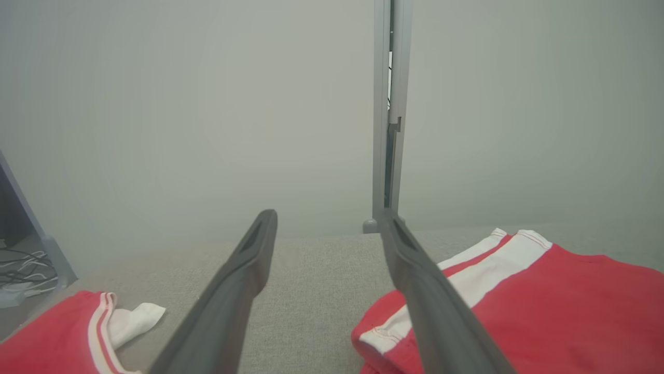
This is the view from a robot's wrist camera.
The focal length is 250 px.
Q: What's the distance to the metal post at (379, 132) from the camera position?
[a] 59.7 centimeters
[b] 40.7 centimeters
A: a
Q: What's the 3D distance the metal post at (379, 132) to the point at (256, 255)?
[a] 32.6 centimeters
[b] 56.5 centimeters
A: b
Q: For the point at (256, 255) and the point at (450, 23), which is farther from the camera?
[a] the point at (256, 255)
[b] the point at (450, 23)
A: b
